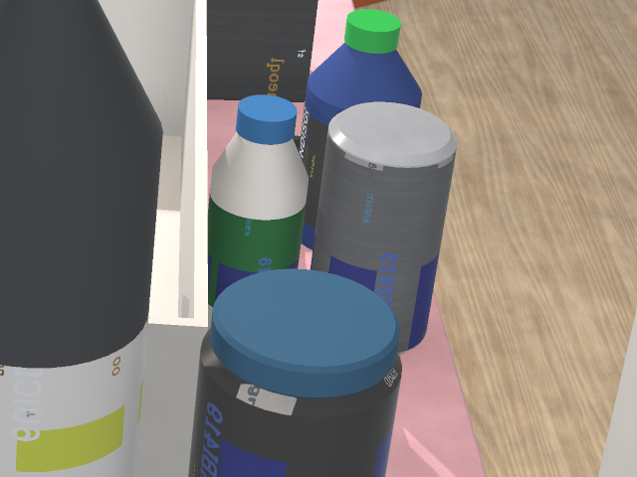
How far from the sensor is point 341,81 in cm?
106.5

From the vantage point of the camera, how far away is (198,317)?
816mm

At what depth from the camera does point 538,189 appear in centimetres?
254.4

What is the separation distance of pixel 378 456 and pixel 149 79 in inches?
18.47

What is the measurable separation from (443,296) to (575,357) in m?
0.18

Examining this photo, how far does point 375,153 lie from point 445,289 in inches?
53.09

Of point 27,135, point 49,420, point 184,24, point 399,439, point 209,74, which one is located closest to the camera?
point 27,135

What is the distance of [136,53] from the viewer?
117.7 centimetres

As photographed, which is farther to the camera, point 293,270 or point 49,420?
point 293,270

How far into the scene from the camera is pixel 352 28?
3.475 ft

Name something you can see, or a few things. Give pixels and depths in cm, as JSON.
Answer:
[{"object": "can", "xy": [386, 206], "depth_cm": 97.0}, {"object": "jar", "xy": [297, 380], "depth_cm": 73.6}]

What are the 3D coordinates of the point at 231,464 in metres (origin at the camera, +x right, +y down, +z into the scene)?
(-0.034, 0.089, 0.762)

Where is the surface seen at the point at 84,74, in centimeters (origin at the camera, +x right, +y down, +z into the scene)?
(-8.1, -5.7, 67.4)

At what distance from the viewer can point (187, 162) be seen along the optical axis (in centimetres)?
105.1

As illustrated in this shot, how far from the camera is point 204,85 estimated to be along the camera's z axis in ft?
3.30

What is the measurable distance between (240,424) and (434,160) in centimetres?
25.7

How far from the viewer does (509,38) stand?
295.7 cm
